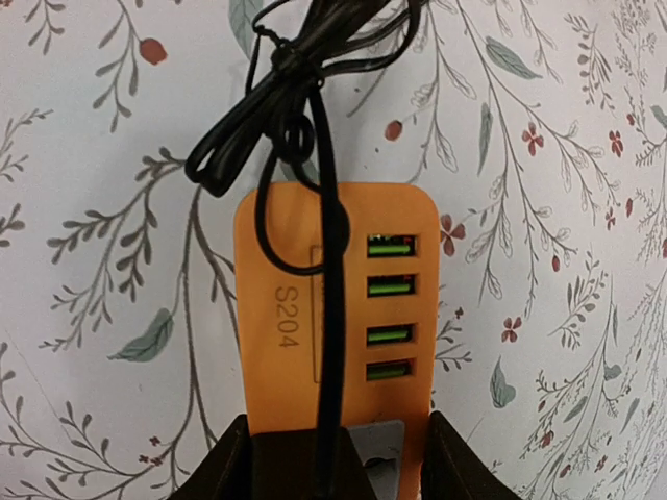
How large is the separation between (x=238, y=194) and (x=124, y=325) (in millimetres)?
55

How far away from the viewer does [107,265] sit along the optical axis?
3.69 inches

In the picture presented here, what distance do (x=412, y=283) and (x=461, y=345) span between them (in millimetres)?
64

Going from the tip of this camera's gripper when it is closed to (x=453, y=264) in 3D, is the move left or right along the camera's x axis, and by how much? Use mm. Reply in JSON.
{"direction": "right", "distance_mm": 43}

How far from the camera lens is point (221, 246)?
0.103 metres

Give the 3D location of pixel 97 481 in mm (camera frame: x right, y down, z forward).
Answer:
(-92, 90, 95)

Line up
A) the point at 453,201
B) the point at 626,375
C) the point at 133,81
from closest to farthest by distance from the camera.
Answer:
the point at 133,81 < the point at 453,201 < the point at 626,375

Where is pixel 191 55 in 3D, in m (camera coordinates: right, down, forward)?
(-0.045, -0.061, 0.095)

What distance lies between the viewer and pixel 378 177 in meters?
0.115

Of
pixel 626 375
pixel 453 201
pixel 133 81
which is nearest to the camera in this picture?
pixel 133 81

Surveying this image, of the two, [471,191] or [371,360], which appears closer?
[371,360]

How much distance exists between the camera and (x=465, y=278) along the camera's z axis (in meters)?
0.129

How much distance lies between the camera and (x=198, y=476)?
0.061 metres

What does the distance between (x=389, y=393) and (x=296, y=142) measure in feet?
0.215

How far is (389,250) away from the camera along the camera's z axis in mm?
81

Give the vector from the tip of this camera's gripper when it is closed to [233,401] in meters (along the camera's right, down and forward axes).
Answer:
(-0.035, -0.002, 0.015)

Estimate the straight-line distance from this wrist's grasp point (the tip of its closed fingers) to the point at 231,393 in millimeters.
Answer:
38

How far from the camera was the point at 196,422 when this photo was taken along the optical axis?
10.5 centimetres

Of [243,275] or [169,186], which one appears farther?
[169,186]

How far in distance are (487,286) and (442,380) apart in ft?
0.135

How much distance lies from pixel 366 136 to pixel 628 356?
0.754ft

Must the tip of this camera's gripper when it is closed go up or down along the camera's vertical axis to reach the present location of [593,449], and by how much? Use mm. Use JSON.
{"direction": "down", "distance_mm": 91}

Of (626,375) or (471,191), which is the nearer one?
(471,191)

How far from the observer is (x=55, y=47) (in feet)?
0.263

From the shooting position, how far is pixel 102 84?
0.088 meters

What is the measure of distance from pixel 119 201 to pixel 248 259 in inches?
2.09

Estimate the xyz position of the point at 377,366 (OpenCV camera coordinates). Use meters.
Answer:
(0.010, 0.029, 0.084)
